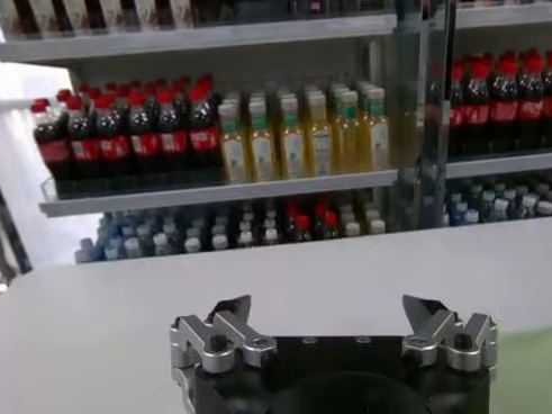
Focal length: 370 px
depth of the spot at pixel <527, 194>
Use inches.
41.5 inches
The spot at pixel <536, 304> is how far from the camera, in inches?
12.7 inches
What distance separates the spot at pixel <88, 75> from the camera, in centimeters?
119.9 centimeters
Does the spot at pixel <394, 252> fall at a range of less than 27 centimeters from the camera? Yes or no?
No
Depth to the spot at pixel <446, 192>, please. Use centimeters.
113.6 centimeters
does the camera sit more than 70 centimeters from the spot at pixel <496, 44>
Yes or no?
Yes
